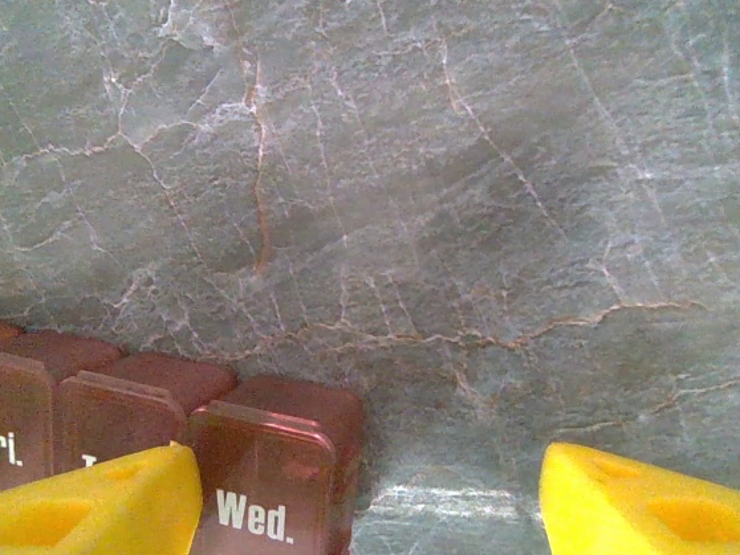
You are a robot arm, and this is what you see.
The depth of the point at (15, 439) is 10.2cm.
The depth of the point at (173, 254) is 11.3cm.
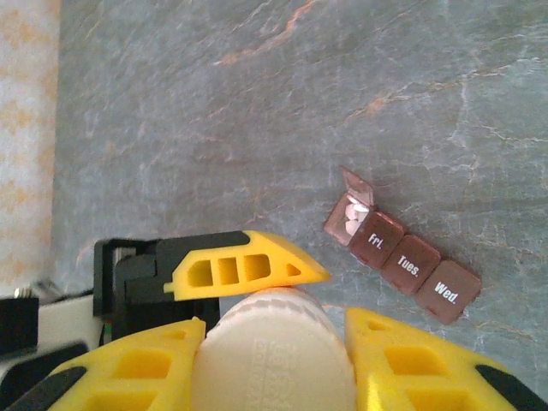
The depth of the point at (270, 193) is 32.5cm.
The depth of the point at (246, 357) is 7.3cm.
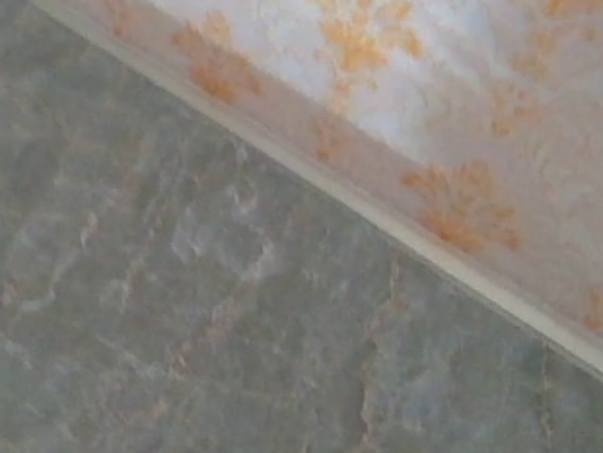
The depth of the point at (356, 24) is 32.0cm.
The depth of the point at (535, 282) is 33.3cm.
